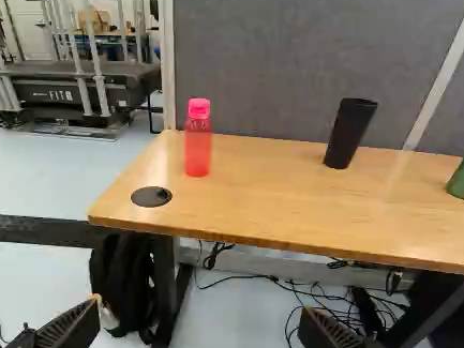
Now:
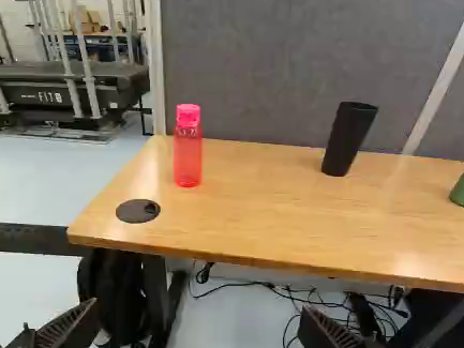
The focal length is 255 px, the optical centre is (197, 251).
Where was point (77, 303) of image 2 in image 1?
[84, 296]
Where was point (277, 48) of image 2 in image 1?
[283, 47]
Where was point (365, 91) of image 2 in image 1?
[368, 89]
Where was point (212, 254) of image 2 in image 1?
[221, 234]
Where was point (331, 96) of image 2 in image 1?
[334, 94]
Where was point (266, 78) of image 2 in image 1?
[272, 76]
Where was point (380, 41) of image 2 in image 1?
[382, 40]
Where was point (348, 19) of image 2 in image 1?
[352, 20]
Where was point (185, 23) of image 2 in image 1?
[196, 23]
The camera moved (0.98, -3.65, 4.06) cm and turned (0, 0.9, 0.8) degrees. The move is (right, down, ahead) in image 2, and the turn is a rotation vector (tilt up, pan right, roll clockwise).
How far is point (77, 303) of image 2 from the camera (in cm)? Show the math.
In image 1: (84, 296)
Lens distortion: small
With the camera's turn undone = (84, 296) rotated by (0, -0.9, -0.8) degrees = (80, 298)
Shift in y = 298 - 303 = -5 px, too small to triangulate
Depth ≈ 118.7 cm
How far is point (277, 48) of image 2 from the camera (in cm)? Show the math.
In image 1: (283, 47)
Lens distortion: small
With the camera's turn undone = (283, 47) rotated by (0, -0.9, -0.8) degrees = (276, 47)
Shift in x = 276 - 277 = -1 px, too small to triangulate
Depth ≈ 73.3 cm
